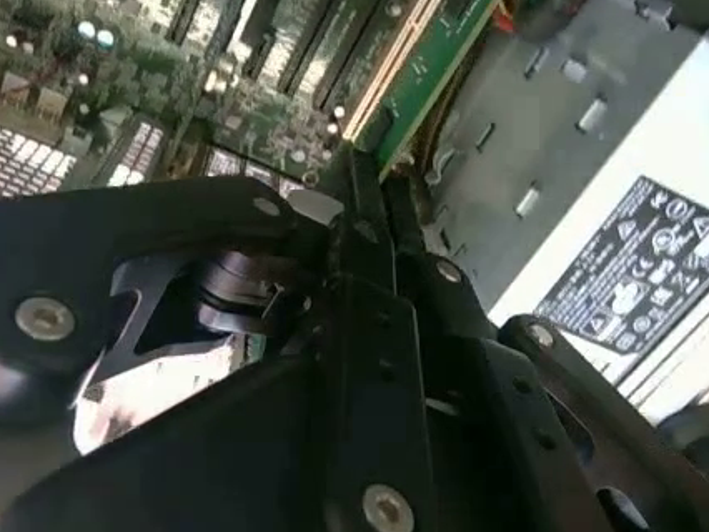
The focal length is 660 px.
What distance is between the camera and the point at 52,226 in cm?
8.5

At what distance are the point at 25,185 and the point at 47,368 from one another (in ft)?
0.79

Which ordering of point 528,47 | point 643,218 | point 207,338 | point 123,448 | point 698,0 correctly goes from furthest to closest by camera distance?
point 528,47
point 643,218
point 698,0
point 207,338
point 123,448

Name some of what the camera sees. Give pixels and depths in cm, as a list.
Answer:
- motherboard [42, 15]: 30.7 cm

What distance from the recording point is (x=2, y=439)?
0.07 metres

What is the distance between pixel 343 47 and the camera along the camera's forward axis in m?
0.33

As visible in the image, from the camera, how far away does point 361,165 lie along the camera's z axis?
0.16 metres

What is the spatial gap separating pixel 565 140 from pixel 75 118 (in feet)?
0.78

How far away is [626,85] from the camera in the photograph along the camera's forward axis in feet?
0.72

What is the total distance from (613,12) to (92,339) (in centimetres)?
23.2

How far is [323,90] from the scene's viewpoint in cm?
33.9

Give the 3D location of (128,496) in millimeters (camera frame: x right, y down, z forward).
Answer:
(-21, 22, 63)

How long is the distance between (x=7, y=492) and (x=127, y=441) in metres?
0.01

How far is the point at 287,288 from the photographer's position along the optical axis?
0.386 feet

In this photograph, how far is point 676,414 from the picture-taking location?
529mm

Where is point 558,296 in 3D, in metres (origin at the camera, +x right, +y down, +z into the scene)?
(0.073, 0.011, 0.242)

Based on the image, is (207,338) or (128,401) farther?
(128,401)

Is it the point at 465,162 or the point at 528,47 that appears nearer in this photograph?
the point at 528,47
